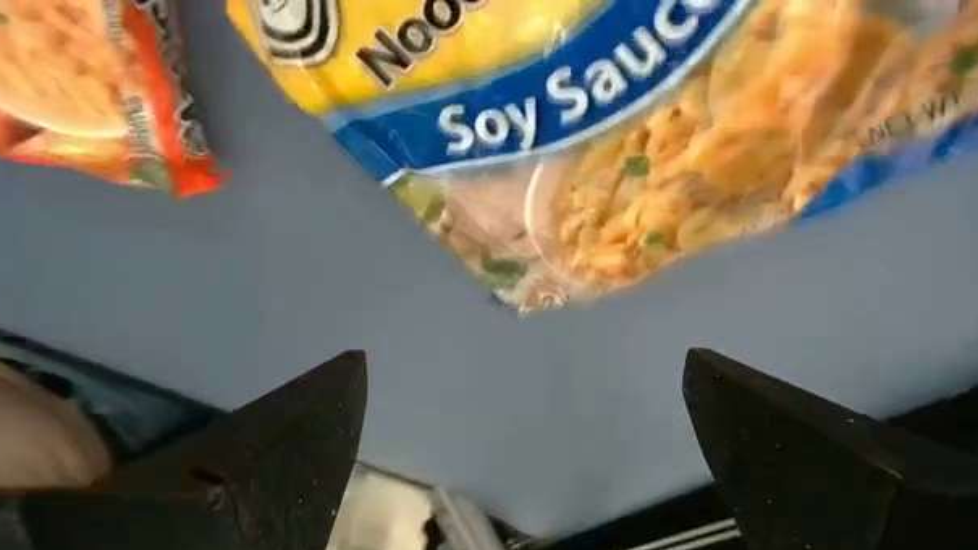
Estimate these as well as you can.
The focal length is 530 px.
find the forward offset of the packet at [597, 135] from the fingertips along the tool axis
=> The packet at [597, 135]: 0.4 in.
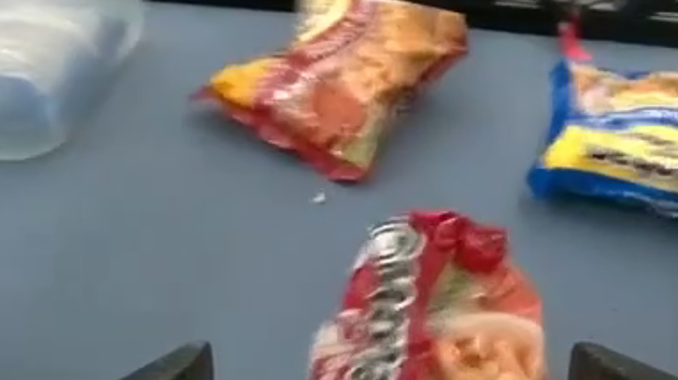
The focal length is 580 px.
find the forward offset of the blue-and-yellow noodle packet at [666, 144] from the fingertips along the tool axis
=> The blue-and-yellow noodle packet at [666, 144]: 7.1 in.
